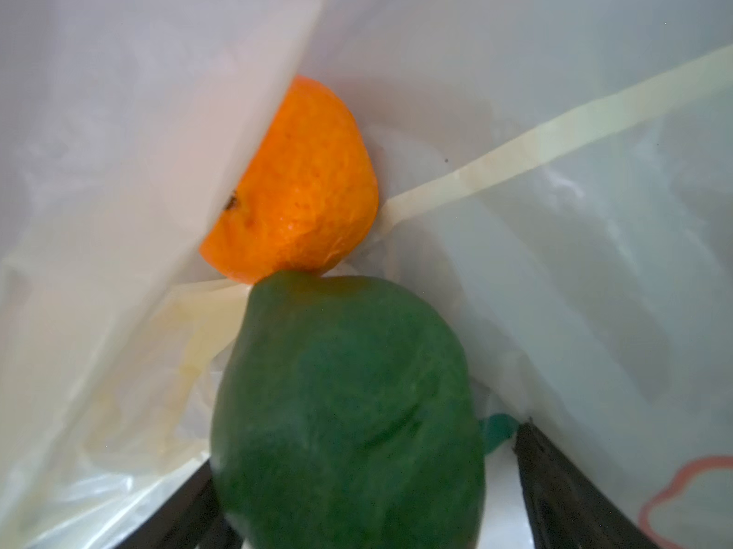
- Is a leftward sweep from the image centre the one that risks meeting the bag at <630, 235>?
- no
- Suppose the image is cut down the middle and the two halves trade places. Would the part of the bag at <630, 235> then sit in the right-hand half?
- no
